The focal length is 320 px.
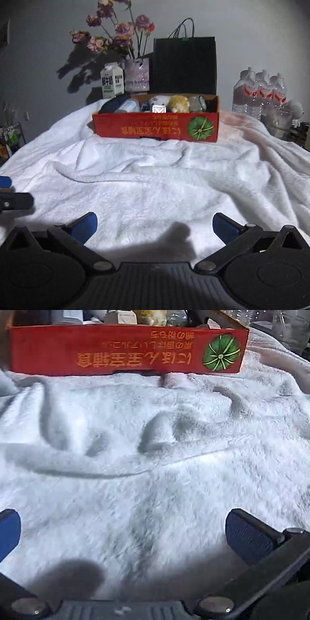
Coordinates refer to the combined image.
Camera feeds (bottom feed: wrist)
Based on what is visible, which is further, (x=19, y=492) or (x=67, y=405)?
(x=67, y=405)

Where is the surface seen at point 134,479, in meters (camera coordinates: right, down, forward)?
(-0.016, 0.011, 0.246)

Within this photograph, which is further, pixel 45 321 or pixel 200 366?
pixel 200 366

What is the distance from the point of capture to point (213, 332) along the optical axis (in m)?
0.39

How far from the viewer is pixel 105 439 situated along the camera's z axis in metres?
0.28

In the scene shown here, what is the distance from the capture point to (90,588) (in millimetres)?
171

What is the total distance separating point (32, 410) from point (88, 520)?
0.396ft

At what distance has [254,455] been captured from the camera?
0.29m

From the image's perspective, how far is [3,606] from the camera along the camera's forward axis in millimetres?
60

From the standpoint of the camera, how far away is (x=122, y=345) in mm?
376

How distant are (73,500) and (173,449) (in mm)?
94

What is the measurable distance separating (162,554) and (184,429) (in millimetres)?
139

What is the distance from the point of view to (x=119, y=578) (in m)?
0.18

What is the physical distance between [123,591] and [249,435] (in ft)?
0.64

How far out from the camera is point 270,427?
0.32 metres

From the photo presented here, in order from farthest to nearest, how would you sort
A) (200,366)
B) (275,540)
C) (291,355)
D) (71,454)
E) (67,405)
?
1. (291,355)
2. (200,366)
3. (67,405)
4. (71,454)
5. (275,540)

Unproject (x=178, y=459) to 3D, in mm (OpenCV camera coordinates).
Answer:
(19, -4, 265)
